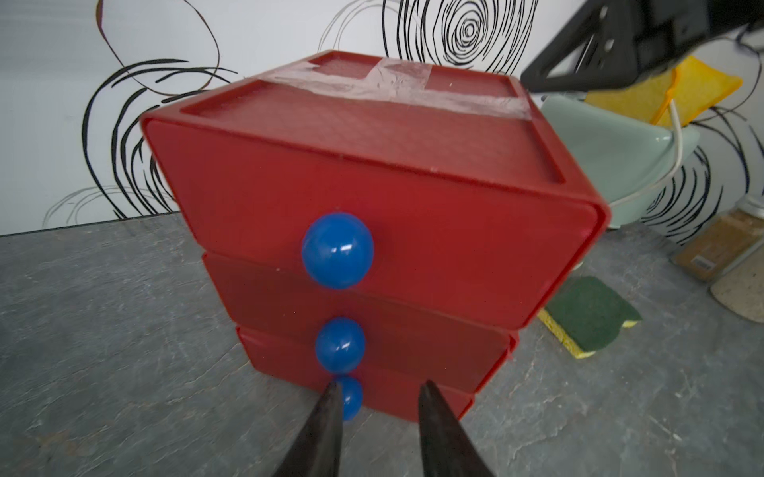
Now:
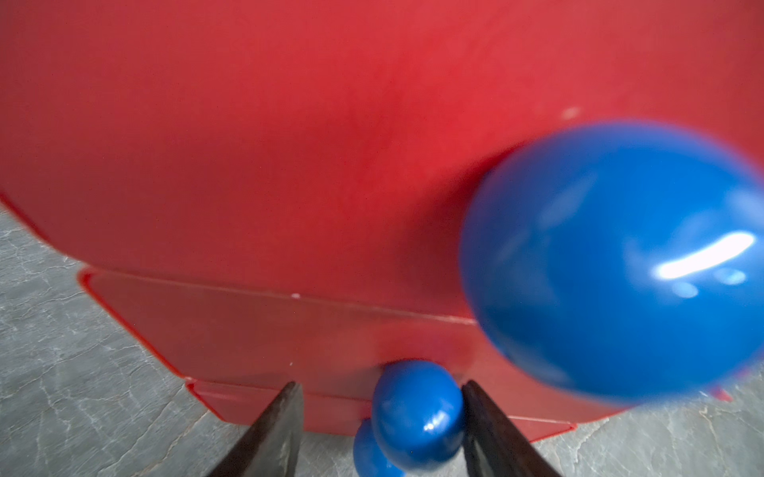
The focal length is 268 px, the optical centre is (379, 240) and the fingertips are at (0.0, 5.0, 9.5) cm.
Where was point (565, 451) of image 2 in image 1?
[505, 448]
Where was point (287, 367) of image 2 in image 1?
[283, 317]
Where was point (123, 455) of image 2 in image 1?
[198, 377]
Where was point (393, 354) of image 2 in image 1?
[331, 312]
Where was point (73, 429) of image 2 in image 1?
[176, 358]
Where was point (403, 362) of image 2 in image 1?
[336, 317]
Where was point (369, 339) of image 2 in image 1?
[317, 301]
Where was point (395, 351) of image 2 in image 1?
[331, 310]
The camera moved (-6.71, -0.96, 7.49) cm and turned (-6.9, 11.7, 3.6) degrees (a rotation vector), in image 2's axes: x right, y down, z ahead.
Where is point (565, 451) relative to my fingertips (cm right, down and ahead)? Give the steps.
Match in image 1: (505, 448)
Lens distortion: small
With the camera's turn undone = (505, 448) rotated by (6.9, -11.7, -3.6) degrees = (446, 383)
Disparity in x = 446 − 565 = -119 px
Pixels from centre = 446 − 379 = 67 px
Depth = (focal length × move right − pixels from centre × move ahead) / disparity = (268 × (-6.71) − 67 × 7.49) / (-119) = (-1798.28 − 501.83) / (-119) = -2300.11 / (-119) = 19.3 cm
Right of the camera ≈ 13.5 cm
Down from the camera ≈ 14.3 cm
From the fingertips = (right, down, depth) − fingertips = (13.5, 14.3, 19.3) − (0.0, 5.0, 9.5) = (13.5, 9.3, 9.8) cm
Between the fingers? no
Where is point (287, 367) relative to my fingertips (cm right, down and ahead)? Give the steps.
Match in image 1: (283, 317)
Lens distortion: small
With the camera's turn undone = (283, 317) rotated by (6.9, -11.7, -3.6) degrees = (224, 297)
Disparity in y = 297 − 367 = -70 px
Pixels from centre = 297 − 240 = 57 px
Depth = (focal length × move down − pixels from centre × move ahead) / disparity = (268 × (-0.96) − 57 × 7.49) / (-70) = (-257.28 − 426.93) / (-70) = -684.21 / (-70) = 9.8 cm
Right of the camera ≈ -3.4 cm
Down from the camera ≈ 4.3 cm
From the fingertips = (right, down, depth) − fingertips = (-3.4, 4.3, 9.8) − (0.0, 5.0, 9.5) = (-3.4, -0.7, 0.3) cm
Between the fingers? maybe
